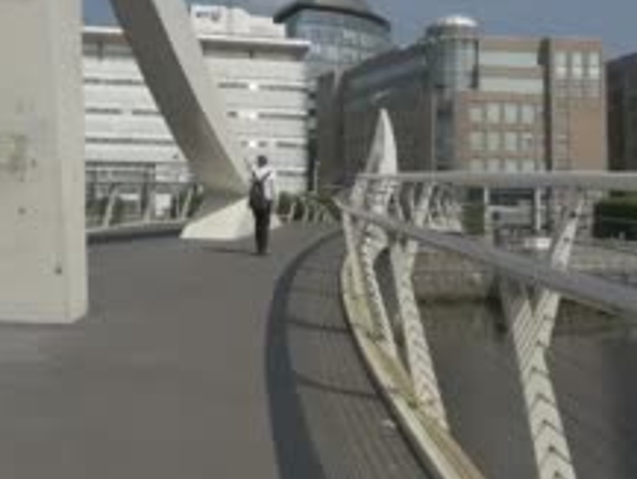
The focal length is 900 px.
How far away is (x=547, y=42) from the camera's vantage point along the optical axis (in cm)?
8035

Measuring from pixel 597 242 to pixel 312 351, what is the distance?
292cm

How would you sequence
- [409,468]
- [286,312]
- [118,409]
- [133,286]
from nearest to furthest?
1. [409,468]
2. [118,409]
3. [286,312]
4. [133,286]

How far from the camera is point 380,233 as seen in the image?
576cm

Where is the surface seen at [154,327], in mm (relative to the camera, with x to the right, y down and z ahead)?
(-1034, 541, 5634)

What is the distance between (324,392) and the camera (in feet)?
13.5

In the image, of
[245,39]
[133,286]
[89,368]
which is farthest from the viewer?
[245,39]

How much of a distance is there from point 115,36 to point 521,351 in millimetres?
69817

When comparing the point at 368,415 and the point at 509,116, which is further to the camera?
the point at 509,116

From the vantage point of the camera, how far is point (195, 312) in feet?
20.8

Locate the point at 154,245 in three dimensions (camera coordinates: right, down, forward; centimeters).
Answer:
(-243, 8, 1318)

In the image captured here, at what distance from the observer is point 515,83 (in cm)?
7955

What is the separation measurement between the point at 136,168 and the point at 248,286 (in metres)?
13.0

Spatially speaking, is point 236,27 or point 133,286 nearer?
point 133,286

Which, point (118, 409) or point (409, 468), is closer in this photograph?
point (409, 468)

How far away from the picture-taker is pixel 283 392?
4.05 m

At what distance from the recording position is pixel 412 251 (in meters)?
4.46

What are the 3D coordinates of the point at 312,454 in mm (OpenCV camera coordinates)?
(-31, 718, 3173)

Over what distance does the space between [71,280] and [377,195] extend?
6.88 feet

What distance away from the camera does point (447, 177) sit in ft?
13.6

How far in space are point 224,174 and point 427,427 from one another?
40.5 ft

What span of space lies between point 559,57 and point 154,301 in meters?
78.2

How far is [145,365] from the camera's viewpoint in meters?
4.49
